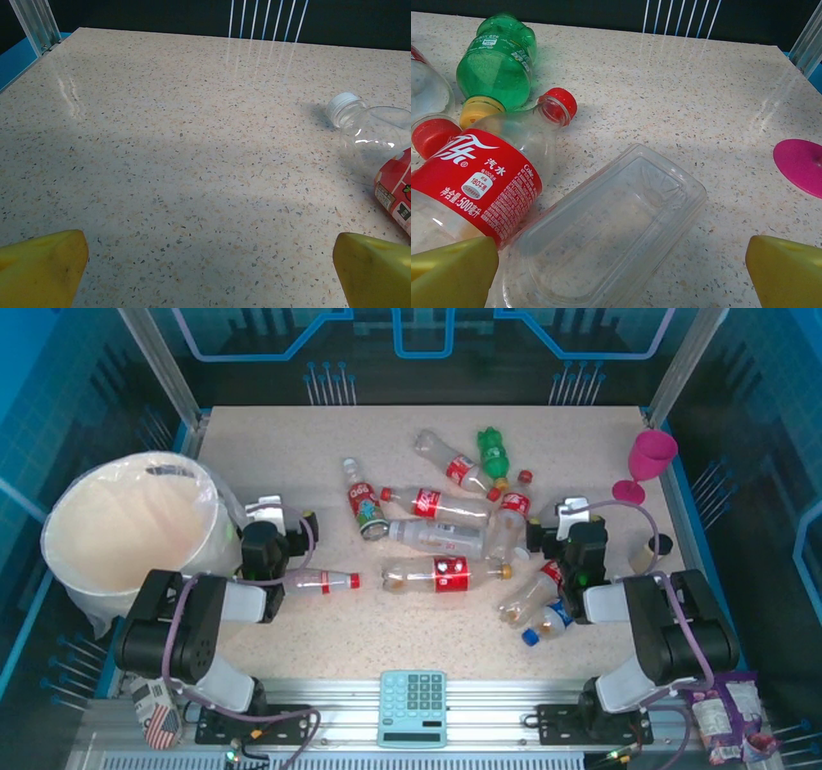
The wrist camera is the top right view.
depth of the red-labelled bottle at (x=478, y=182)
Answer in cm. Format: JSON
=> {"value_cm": 12.5}
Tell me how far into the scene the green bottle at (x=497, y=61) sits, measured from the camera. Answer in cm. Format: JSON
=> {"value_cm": 21.1}
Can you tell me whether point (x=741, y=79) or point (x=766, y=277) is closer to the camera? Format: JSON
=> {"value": "point (x=766, y=277)"}
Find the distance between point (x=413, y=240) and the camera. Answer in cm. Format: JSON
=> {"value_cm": 10.8}
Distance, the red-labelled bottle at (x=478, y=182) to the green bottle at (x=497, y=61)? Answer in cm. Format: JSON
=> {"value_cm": 13.2}
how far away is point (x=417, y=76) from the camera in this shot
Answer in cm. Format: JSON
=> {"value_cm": 19.4}
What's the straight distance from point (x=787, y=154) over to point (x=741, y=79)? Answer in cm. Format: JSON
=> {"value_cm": 13.8}
